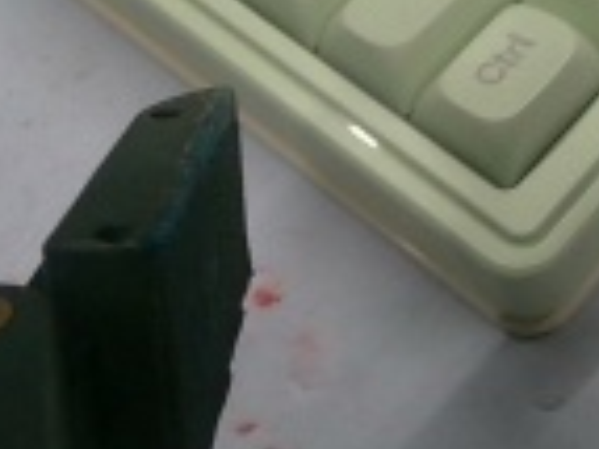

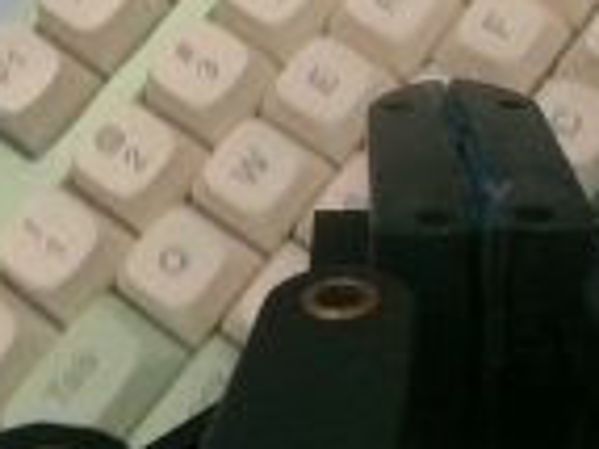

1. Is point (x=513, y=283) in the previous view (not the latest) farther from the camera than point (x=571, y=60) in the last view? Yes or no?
no
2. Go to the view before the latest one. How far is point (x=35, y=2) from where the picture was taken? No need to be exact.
0.19 meters
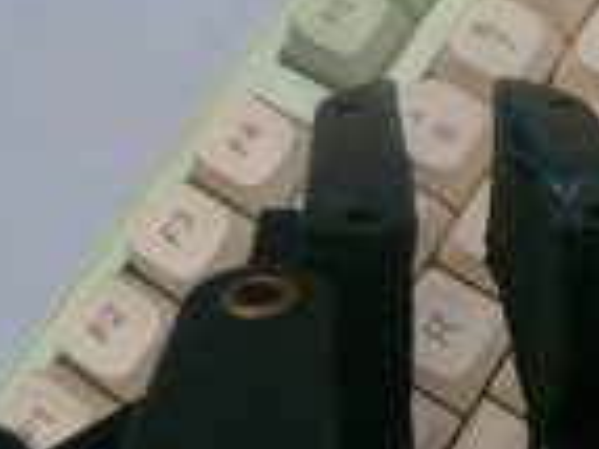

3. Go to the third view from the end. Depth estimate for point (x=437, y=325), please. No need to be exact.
0.14 meters
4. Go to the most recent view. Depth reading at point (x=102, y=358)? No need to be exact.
0.15 meters
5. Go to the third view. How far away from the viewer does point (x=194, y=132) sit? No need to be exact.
0.17 meters
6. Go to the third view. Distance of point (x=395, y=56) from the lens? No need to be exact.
0.16 meters
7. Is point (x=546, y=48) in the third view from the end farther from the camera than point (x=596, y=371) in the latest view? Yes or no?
yes
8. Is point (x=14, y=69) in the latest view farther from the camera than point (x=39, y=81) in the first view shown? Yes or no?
yes
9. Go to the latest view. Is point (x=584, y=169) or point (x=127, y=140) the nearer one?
point (x=584, y=169)
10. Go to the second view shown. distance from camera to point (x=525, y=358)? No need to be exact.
0.09 meters
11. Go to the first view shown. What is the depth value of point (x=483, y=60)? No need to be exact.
0.12 meters
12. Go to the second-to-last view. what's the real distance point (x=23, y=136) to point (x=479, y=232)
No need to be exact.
0.10 meters
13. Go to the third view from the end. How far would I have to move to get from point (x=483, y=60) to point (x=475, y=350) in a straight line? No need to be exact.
0.04 meters
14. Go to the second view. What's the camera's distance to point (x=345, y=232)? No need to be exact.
0.10 meters
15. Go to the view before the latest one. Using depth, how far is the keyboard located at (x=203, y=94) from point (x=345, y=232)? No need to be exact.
0.06 meters
